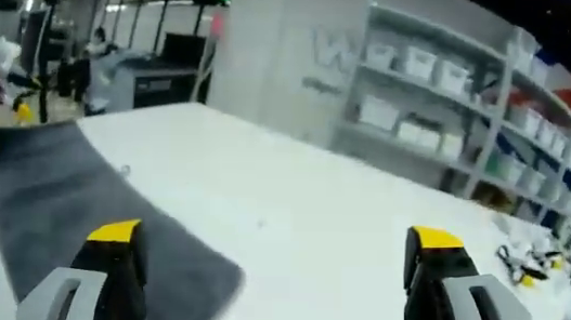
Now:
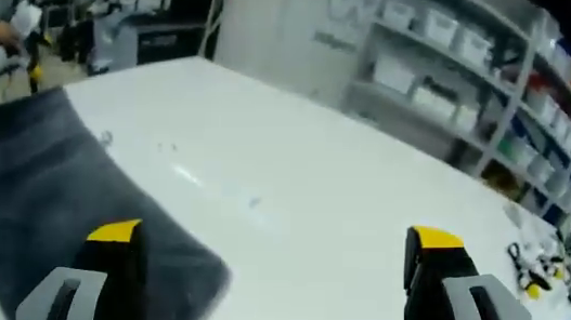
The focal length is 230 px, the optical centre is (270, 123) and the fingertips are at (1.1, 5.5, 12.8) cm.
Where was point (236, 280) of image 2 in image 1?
[251, 280]
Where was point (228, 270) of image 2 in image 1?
[244, 273]
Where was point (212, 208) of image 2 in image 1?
[225, 226]
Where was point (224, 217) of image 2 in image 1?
[236, 233]
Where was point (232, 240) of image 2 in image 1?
[244, 250]
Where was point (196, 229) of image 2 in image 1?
[212, 241]
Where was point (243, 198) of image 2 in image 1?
[250, 219]
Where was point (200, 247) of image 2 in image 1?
[217, 254]
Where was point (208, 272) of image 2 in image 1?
[227, 274]
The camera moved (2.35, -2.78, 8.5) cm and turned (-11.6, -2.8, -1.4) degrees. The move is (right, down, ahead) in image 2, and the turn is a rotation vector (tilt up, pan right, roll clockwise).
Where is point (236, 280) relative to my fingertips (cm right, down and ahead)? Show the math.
Same point in image 1: (251, 280)
Lens distortion: noticeable, but triangulation still works here
With the camera's turn undone = (251, 280) rotated by (11.6, 2.8, 1.4) degrees = (261, 219)
Parallax in y = 219 - 280 = -61 px
Pixels from centre = 219 - 123 = 96 px
Depth = (focal length * move down - pixels from centre * move ahead) / parallax = (230 * (-2.78) - 96 * 8.5) / (-61) = (-639.4 - 816) / (-61) = -1455.4 / (-61) = 23.9 cm
Right of the camera: about -4.3 cm
Down from the camera: about 19.9 cm
From the fingertips = (right, down, depth) - fingertips = (-4.3, 19.9, 23.9) - (1.1, 5.5, 12.8) = (-5.4, 14.4, 11.1) cm
Between the fingers? no
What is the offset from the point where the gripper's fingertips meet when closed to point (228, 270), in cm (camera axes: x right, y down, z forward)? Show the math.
Same point in image 1: (244, 273)
Lens distortion: noticeable, but triangulation still works here
With the camera's turn undone = (244, 273) rotated by (11.6, 2.8, 1.4) degrees = (255, 213)
Parallax in y = 213 - 270 = -57 px
Pixels from centre = 213 - 123 = 90 px
Depth = (focal length * move down - pixels from centre * move ahead) / parallax = (230 * (-2.78) - 90 * 8.5) / (-57) = (-639.4 - 765) / (-57) = -1404.4 / (-57) = 24.6 cm
Right of the camera: about -5.4 cm
Down from the camera: about 18.9 cm
From the fingertips = (right, down, depth) - fingertips = (-5.4, 18.9, 24.6) - (1.1, 5.5, 12.8) = (-6.5, 13.4, 11.8) cm
Between the fingers? no
